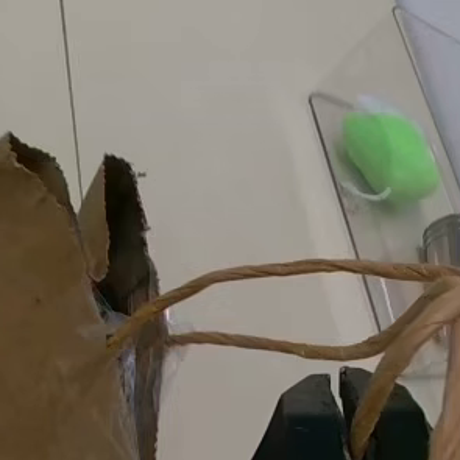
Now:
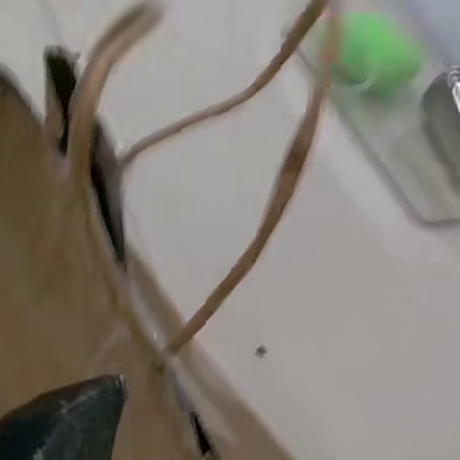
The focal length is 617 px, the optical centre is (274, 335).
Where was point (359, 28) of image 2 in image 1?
[391, 134]
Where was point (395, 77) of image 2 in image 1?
[409, 195]
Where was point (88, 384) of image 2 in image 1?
on the gripper
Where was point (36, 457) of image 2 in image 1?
on the gripper
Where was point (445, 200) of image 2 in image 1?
hidden
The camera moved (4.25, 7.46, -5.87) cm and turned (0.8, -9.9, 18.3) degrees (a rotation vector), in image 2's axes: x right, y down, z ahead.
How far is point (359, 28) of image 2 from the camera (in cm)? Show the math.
Match in image 1: (391, 134)
Lens distortion: small
With the camera's turn undone = (391, 134) rotated by (-0.8, 9.9, -18.3) degrees = (432, 91)
Parallax in x = 432 - 359 = 73 px
Pixels from centre = 432 - 274 = 158 px
Depth = (focal length * move right - pixels from centre * move ahead) / parallax = (617 * 4.25 - 158 * (-5.87)) / 73 = (2622.25 - (-927.46)) / 73 = 3549.71 / 73 = 48.6 cm
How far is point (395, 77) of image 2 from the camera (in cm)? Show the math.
Match in image 1: (409, 195)
Lens distortion: small
With the camera's turn undone = (409, 195) rotated by (-0.8, 9.9, -18.3) degrees = (471, 143)
Parallax in x = 471 - 395 = 76 px
Pixels from centre = 471 - 274 = 197 px
Depth = (focal length * move right - pixels from centre * move ahead) / parallax = (617 * 4.25 - 197 * (-5.87)) / 76 = (2622.25 - (-1156.39)) / 76 = 3778.64 / 76 = 49.7 cm
